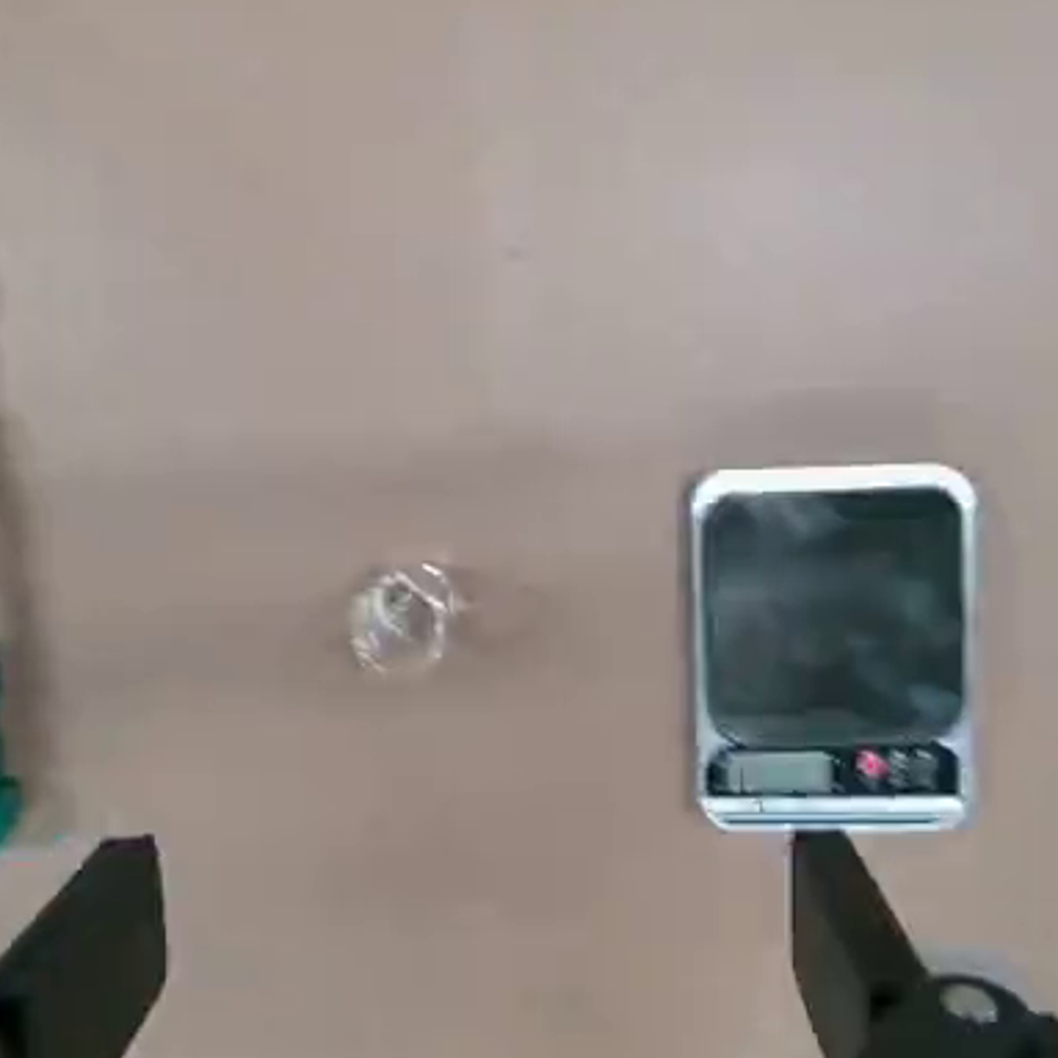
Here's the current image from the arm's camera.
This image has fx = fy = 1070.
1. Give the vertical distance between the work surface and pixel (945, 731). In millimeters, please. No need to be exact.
24
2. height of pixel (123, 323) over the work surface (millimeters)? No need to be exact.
0
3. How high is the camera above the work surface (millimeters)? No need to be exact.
586
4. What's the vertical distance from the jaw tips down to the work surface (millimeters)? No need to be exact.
439
